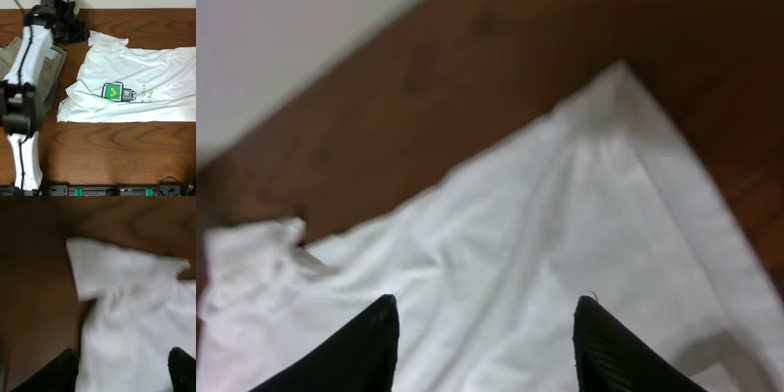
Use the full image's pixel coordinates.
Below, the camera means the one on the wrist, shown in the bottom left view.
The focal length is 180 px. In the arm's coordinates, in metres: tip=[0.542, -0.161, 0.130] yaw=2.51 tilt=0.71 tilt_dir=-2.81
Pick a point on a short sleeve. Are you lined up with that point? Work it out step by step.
Short sleeve: pixel (117, 272)
Spot straight below the gripper: (74, 332)
Offset right in the image ≈ 0.055 m
Offset up in the image ≈ 0.080 m
Image right, in the arm's axes = (cos(yaw), sin(yaw)) = (cos(2.51), sin(2.51)) = (-0.807, 0.590)
Image up, in the arm's axes = (-sin(yaw), cos(yaw)) = (-0.590, -0.807)
Move = offset right × image right + offset up × image up = 0.055 × (-0.807, 0.590) + 0.080 × (-0.590, -0.807) = (-0.092, -0.032) m
Target = tip + move = (0.542, -0.161) + (-0.092, -0.032) = (0.450, -0.193) m
Distance to move = √((-0.092)² + (-0.032)²) = 0.097 m
Lined up (within 0.02 m)? 0.097 ≥ 0.02, so no
